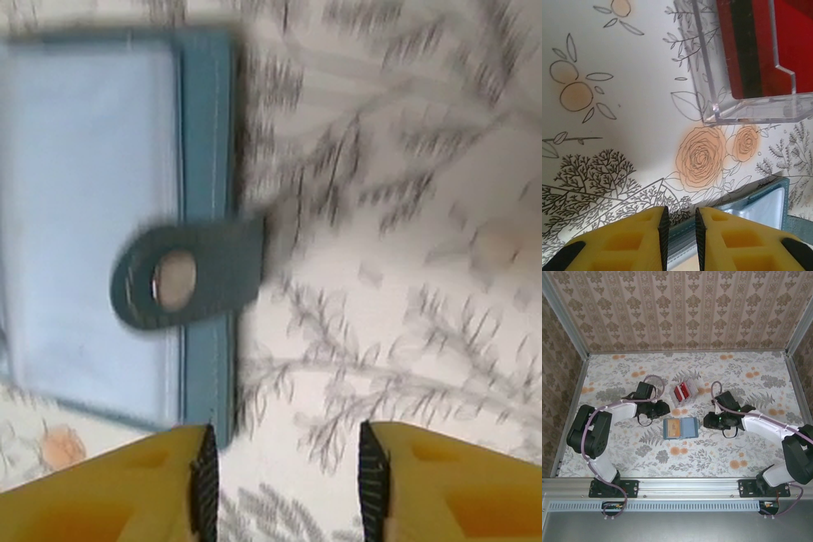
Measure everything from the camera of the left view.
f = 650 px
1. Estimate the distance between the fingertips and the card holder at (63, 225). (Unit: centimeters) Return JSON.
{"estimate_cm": 10.2}
